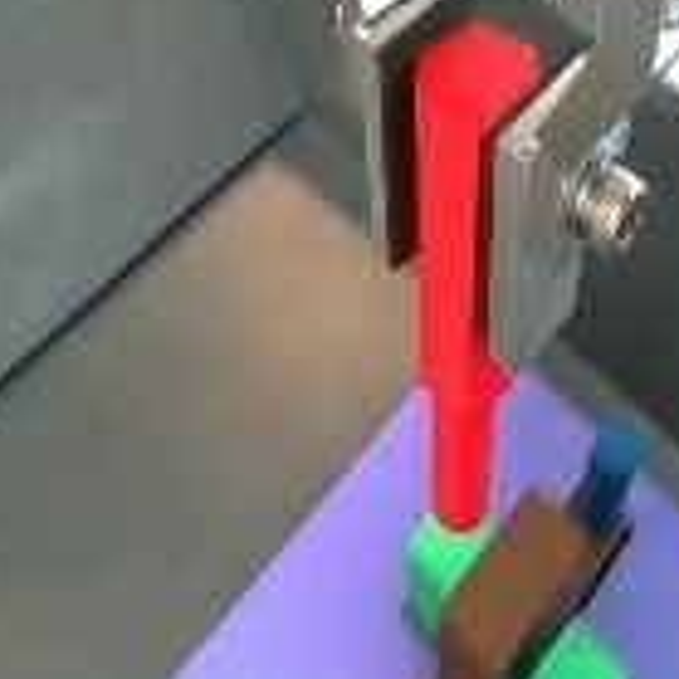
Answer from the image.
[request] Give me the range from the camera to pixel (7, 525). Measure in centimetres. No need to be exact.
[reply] 48 centimetres.
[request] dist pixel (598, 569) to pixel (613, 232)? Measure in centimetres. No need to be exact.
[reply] Approximately 31 centimetres.
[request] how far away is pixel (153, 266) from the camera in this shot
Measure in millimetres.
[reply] Approximately 568 millimetres.
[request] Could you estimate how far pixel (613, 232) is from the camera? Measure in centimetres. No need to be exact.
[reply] It's about 10 centimetres away.
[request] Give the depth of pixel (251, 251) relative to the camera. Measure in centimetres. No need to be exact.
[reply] That's 57 centimetres.
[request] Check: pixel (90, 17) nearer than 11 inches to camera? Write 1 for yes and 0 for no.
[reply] 0
